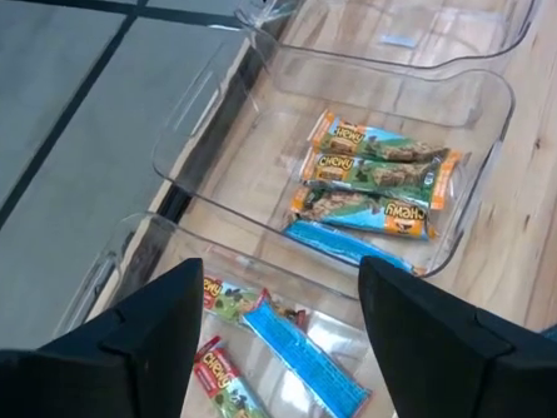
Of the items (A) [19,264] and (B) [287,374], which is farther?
(A) [19,264]

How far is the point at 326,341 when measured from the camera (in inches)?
13.98

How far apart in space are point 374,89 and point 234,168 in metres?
0.17

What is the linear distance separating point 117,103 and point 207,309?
5.590ft

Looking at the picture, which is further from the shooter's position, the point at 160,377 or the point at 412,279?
the point at 412,279

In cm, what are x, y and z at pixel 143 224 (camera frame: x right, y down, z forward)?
(-14.1, 1.6, 41.2)

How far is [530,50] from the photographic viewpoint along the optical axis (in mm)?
423

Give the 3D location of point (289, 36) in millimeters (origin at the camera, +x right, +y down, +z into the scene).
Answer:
(13, -216, 510)

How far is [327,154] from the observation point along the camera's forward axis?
413 millimetres

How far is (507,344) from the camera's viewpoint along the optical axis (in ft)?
0.21

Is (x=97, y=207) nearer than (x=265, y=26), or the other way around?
(x=265, y=26)

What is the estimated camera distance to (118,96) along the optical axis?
1834 mm

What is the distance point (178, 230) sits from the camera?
434 mm

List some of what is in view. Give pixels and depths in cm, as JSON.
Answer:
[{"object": "blue bar", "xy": [306, 361], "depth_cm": 32.0}]

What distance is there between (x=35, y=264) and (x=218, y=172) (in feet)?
4.82

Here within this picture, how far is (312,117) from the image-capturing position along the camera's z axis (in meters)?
0.45

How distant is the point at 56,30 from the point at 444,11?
2387mm

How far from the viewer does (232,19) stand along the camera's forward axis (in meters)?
1.85
